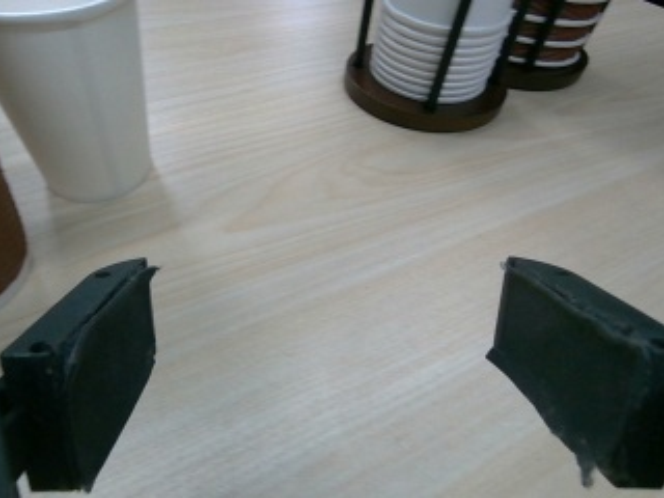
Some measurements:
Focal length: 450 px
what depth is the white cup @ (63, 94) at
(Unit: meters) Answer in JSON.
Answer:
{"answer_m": 0.160}
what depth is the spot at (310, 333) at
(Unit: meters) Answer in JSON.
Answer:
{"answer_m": 0.173}
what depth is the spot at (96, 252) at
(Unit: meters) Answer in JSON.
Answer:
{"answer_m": 0.186}
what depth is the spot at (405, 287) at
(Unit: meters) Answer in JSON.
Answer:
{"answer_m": 0.195}
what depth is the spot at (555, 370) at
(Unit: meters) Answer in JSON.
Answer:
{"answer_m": 0.083}
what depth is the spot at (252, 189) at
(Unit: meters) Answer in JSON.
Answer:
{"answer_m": 0.226}
